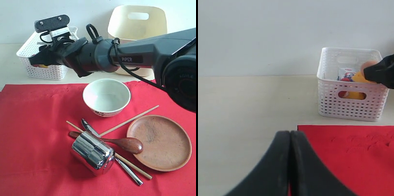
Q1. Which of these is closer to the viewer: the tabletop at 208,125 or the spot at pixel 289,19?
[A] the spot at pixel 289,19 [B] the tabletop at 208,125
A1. [B] the tabletop at 208,125

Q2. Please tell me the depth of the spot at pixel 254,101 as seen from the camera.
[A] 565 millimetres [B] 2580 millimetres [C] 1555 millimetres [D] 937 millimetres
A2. [A] 565 millimetres

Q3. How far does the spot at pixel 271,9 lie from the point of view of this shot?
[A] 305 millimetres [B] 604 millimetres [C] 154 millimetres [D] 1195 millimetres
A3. [B] 604 millimetres

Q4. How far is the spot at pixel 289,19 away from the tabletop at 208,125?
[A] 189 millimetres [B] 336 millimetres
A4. [B] 336 millimetres

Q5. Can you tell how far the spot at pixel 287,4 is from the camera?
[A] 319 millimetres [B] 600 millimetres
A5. [B] 600 millimetres

